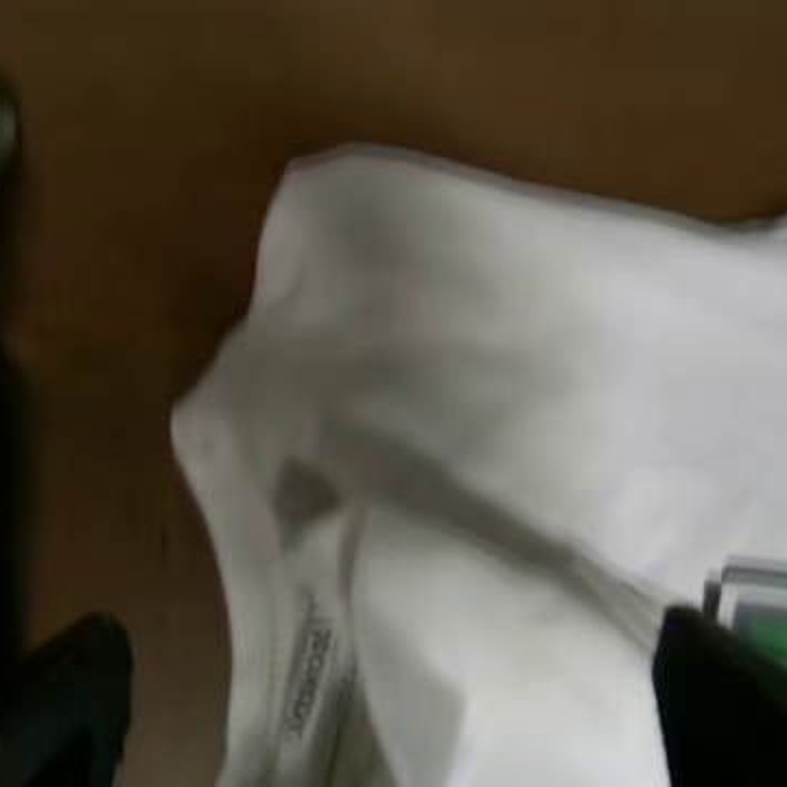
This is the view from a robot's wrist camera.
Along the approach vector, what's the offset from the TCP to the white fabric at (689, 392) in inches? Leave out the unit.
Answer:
6.6
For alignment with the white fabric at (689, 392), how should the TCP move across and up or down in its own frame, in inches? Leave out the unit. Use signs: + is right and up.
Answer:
[+4.6, -1.7]
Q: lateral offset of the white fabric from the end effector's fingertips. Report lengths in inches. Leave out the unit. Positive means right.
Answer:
+4.6
